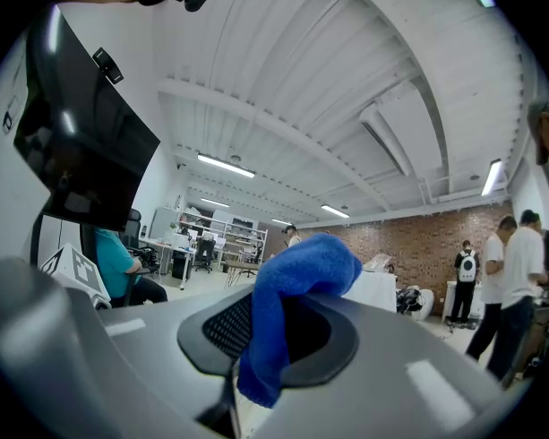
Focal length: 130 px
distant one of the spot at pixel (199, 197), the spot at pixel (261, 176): The spot at pixel (199, 197)
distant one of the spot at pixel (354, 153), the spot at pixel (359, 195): The spot at pixel (359, 195)
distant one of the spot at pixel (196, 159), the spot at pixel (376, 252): The spot at pixel (376, 252)
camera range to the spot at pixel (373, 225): 3.72 meters
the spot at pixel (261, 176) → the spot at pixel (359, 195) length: 2.74 meters
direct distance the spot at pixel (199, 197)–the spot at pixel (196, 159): 1.67 meters
